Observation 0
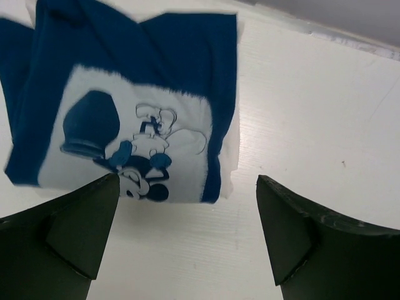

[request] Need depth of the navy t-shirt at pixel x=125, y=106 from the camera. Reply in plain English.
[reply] 27.3 cm or so.
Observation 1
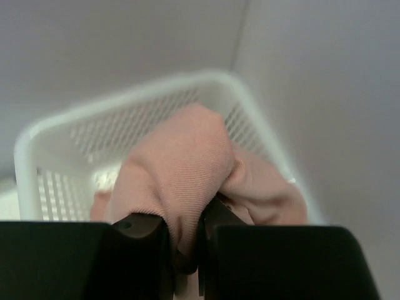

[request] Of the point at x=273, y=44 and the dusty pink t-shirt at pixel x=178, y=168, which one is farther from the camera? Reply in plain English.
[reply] I think the point at x=273, y=44.
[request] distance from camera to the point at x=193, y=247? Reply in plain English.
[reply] It's about 8.8 cm away.
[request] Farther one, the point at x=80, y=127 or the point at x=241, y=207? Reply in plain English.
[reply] The point at x=80, y=127, by depth.
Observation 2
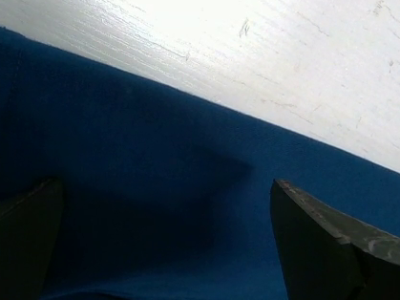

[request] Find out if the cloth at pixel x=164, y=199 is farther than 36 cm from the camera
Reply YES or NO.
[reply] NO
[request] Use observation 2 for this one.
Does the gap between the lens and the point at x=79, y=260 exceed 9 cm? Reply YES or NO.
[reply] YES
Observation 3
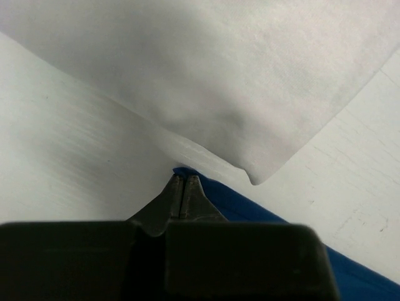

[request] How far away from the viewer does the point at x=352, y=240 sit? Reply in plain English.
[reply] The depth is 18.3 cm.
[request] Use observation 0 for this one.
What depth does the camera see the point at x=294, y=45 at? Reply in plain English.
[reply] About 34.6 cm from the camera.
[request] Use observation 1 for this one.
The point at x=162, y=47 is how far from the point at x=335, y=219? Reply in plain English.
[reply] roughly 24.5 cm
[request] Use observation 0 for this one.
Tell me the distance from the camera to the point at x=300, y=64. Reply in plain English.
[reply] It's roughly 34.7 cm from the lens.
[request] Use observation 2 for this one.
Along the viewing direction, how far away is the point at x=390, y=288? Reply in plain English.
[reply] Depth: 6.6 cm.
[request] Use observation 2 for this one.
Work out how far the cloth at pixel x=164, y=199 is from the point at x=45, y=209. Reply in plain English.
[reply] I'd say 4.9 cm.
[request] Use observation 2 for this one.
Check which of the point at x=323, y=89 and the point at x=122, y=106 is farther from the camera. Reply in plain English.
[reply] That's the point at x=323, y=89.
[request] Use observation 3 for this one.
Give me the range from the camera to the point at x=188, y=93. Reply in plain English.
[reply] Estimated at 9.8 cm.
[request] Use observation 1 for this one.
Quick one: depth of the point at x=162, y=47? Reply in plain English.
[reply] Its depth is about 25.1 cm.
